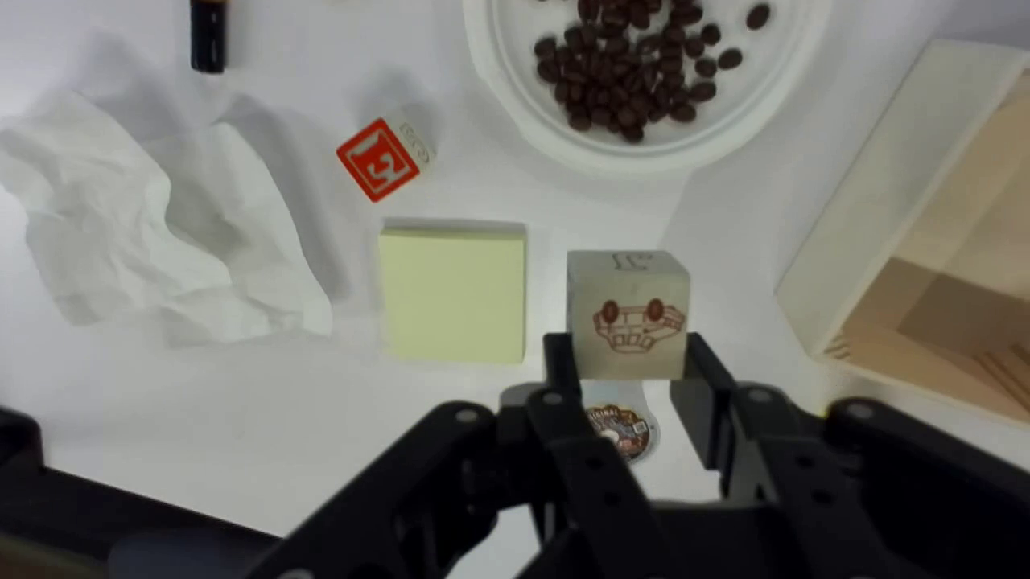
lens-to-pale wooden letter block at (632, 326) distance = 0.16 m
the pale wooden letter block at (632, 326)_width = 0.03 m
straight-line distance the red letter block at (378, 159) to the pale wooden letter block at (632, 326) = 0.16 m
